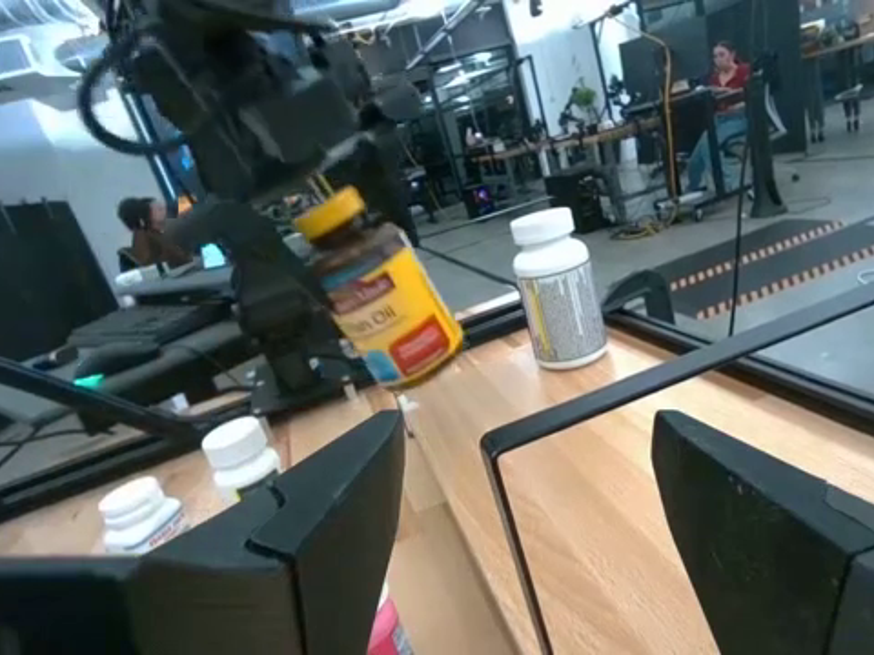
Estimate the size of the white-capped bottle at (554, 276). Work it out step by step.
True span ≈ 13.6 cm
Endpoints: (538, 212), (577, 366)
Span in the image = sqrt((577 - 538)^2 + (366 - 212)^2) = 159 px
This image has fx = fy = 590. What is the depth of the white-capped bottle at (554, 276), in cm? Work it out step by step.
Depth = focal length * true span / span in the image = 590 * 13.6 / 159 = 50.5 cm
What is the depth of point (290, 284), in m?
0.674
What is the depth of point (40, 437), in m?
0.818
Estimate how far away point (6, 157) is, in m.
4.034
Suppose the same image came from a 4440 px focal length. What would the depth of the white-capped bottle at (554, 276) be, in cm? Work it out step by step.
Depth = focal length * true span / span in the image = 4440 * 13.6 / 159 = 379.8 cm
